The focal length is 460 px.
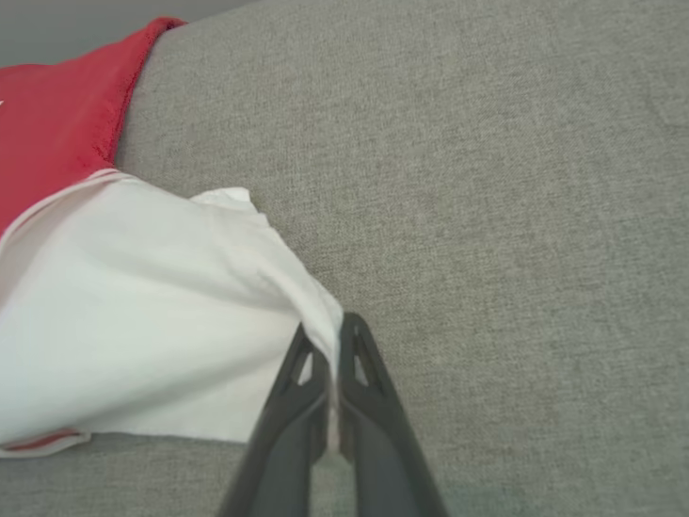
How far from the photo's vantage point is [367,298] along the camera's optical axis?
157mm

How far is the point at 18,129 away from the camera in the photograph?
0.714 ft

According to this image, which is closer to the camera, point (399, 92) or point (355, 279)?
point (355, 279)

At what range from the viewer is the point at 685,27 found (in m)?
0.188

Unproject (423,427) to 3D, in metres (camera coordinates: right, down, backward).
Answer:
(0.023, 0.050, -0.136)

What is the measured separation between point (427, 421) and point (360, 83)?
0.142 metres

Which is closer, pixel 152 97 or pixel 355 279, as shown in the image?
pixel 355 279

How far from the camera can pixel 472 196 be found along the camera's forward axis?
0.550ft

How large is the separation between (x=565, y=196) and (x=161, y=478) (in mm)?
164

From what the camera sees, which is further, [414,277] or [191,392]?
[414,277]

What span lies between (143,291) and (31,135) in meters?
0.134

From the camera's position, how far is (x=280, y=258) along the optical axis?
125 millimetres

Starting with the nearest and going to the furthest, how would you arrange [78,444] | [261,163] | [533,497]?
[533,497]
[78,444]
[261,163]

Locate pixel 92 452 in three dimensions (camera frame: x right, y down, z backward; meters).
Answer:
(-0.087, 0.067, -0.150)

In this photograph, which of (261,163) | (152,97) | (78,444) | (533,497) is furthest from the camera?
(152,97)

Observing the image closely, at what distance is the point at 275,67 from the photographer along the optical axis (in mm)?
221

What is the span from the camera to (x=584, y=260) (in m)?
0.151

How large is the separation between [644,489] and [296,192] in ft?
0.473

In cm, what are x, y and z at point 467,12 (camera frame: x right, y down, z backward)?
(5.5, -11.0, -21.3)

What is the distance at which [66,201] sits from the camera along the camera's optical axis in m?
0.153

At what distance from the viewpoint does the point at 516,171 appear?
169 mm

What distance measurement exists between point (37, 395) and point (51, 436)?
1.01 inches

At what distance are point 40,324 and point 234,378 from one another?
0.206 ft
